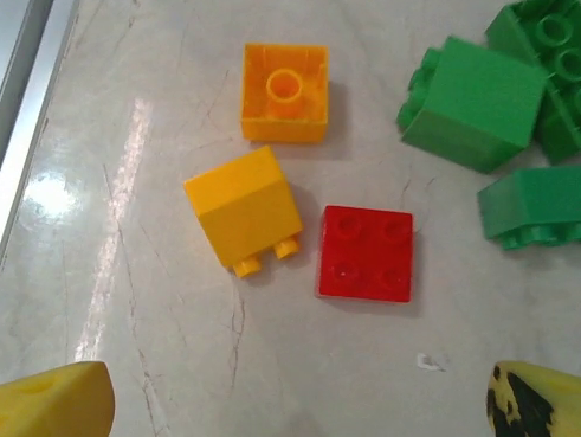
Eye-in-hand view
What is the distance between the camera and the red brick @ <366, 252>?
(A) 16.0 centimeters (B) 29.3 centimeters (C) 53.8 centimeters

A

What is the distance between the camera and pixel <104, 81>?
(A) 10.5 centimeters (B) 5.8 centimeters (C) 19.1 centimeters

C

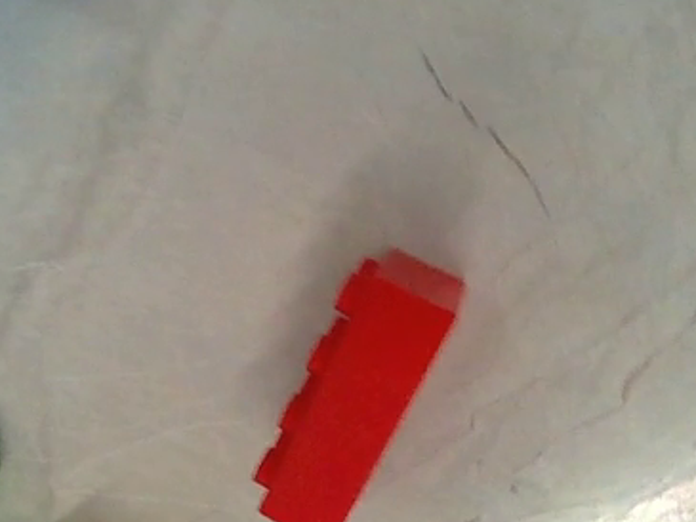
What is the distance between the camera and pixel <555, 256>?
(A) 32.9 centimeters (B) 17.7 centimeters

B

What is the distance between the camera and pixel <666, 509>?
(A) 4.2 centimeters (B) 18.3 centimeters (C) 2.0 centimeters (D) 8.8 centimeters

B

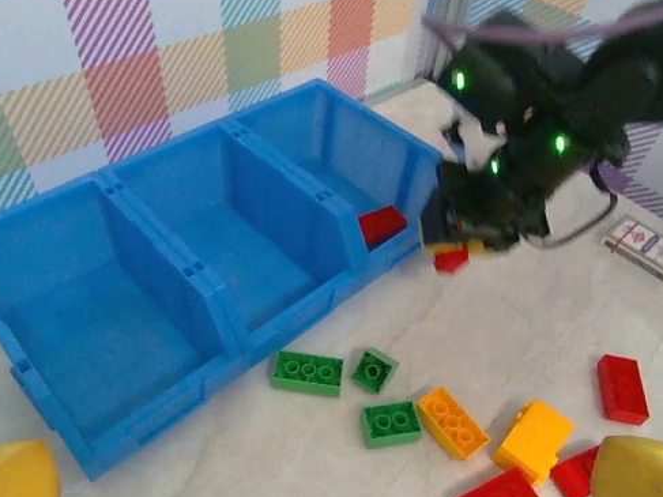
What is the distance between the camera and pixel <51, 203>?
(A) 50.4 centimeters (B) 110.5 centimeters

A

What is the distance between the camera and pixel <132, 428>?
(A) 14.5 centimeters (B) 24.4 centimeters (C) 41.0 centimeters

C

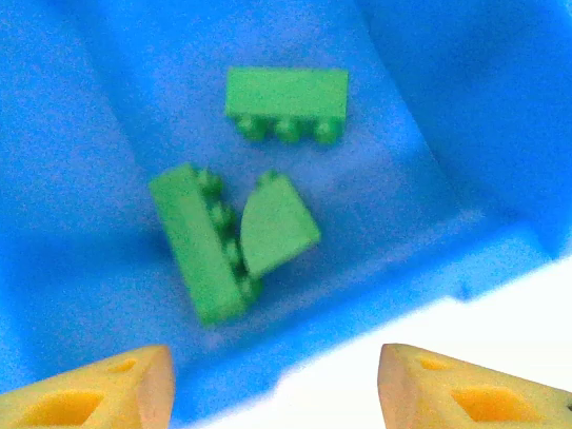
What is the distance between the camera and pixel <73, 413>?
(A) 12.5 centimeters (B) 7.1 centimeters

B

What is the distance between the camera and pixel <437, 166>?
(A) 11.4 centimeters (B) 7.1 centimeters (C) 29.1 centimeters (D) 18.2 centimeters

D

